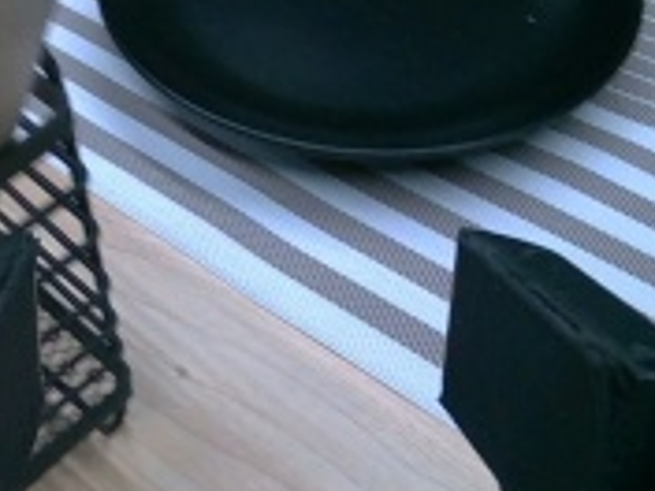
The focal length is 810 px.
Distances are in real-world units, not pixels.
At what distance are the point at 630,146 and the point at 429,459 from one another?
14.8cm

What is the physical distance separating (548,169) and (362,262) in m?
0.080

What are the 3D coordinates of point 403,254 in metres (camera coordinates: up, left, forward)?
(-0.003, -0.024, 0.279)

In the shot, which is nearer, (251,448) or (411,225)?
(251,448)

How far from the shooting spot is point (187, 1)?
0.338m

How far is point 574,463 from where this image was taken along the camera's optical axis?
79 mm

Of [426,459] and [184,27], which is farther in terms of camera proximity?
[184,27]

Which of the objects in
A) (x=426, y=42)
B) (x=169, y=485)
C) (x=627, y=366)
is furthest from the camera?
(x=426, y=42)

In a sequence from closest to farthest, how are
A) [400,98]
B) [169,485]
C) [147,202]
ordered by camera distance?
[169,485] < [147,202] < [400,98]

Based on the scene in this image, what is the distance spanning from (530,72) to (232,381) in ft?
0.550

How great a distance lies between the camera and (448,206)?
293mm

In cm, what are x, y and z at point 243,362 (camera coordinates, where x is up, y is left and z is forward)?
(-3.6, 2.6, 24.9)

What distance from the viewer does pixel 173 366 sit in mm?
245

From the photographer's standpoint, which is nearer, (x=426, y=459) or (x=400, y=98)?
(x=426, y=459)

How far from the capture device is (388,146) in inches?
10.80

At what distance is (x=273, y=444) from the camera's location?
234 millimetres

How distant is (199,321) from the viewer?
10.08 inches

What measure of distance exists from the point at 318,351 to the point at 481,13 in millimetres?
172

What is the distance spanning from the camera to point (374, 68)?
0.323 m

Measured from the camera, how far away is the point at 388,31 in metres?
0.337

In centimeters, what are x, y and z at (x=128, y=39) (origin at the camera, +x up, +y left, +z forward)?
(7.8, 7.5, 29.7)
